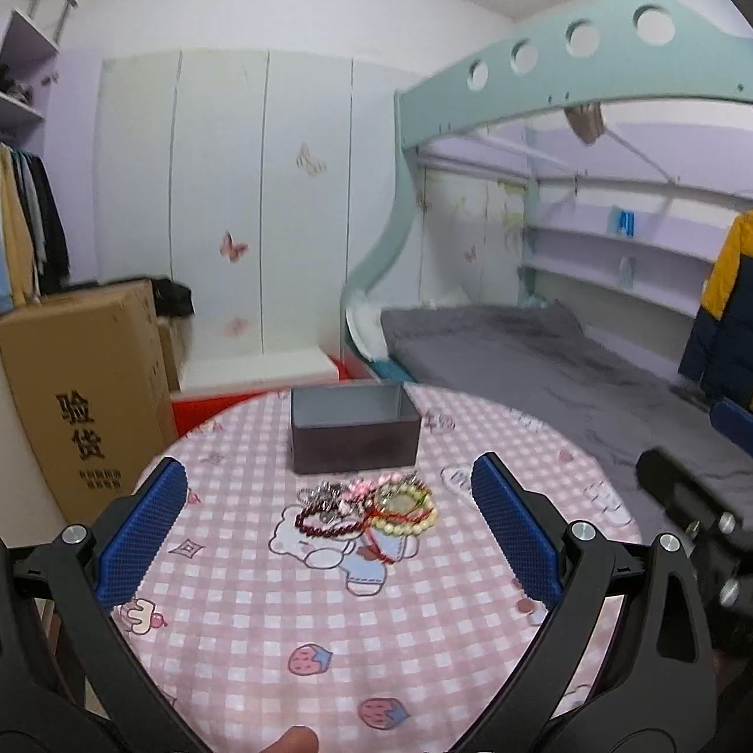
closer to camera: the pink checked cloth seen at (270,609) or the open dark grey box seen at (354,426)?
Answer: Of the two, the pink checked cloth seen at (270,609) and the open dark grey box seen at (354,426), the one nearest the camera is the pink checked cloth.
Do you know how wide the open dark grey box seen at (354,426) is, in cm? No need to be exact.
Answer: Edge to edge, the open dark grey box seen at (354,426) spans 14 cm.
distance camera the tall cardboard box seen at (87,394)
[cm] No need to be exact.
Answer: Seen from the camera, the tall cardboard box seen at (87,394) lies at a depth of 79 cm.
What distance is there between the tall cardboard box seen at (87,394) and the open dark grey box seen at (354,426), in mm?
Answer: The distance separating the tall cardboard box seen at (87,394) and the open dark grey box seen at (354,426) is roughly 787 mm.
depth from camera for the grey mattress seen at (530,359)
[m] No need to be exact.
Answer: The depth of the grey mattress seen at (530,359) is 1.18 m.
